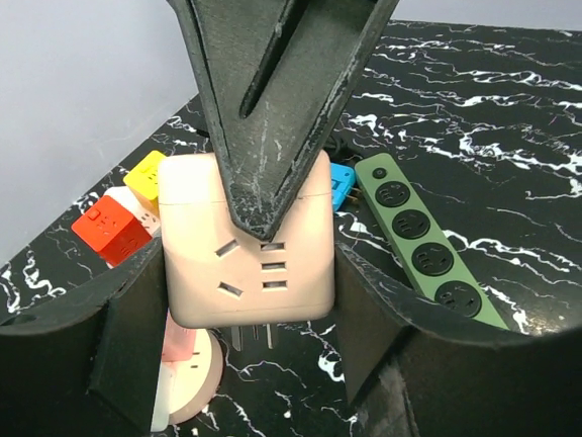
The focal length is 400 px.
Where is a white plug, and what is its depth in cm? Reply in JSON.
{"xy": [228, 279], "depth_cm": 12.5}
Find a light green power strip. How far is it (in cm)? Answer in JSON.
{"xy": [437, 272], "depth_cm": 35.6}
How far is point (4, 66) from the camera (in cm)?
53.0
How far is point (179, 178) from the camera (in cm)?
12.1
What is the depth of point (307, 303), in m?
0.13
